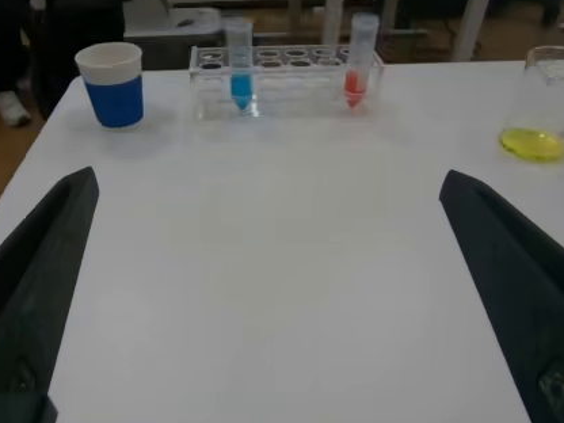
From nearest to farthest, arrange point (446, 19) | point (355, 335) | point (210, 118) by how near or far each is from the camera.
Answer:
point (355, 335), point (210, 118), point (446, 19)

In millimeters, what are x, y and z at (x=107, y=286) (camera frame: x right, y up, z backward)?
(-145, -63, -353)

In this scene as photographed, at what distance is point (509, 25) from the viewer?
9.997ft

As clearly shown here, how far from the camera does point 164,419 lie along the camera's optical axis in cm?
27.8

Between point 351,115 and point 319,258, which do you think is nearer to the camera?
point 319,258

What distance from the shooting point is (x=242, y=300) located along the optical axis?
1.157ft

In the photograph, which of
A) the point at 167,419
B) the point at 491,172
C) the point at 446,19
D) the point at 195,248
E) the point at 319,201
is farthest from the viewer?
the point at 446,19

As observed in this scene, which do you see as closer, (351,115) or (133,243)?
(133,243)

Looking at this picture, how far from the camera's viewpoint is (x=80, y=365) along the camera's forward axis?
300mm

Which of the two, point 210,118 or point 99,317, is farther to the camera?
point 210,118

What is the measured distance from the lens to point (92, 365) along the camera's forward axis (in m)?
0.30

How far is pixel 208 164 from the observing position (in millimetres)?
488

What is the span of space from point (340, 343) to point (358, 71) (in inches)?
13.91

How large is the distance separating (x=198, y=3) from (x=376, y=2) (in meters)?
1.35

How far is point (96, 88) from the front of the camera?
48.5 centimetres

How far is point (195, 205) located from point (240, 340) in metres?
0.16

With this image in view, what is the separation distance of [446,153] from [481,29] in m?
2.92

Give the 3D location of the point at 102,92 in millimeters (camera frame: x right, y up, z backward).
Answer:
(-210, 139, -489)

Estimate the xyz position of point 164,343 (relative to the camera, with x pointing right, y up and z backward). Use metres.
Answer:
(-0.087, -0.098, -0.318)

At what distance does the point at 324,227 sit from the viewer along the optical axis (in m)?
0.42

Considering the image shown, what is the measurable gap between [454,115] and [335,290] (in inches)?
13.72

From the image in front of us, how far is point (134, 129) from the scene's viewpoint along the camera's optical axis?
1.757 ft

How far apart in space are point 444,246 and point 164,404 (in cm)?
27.4
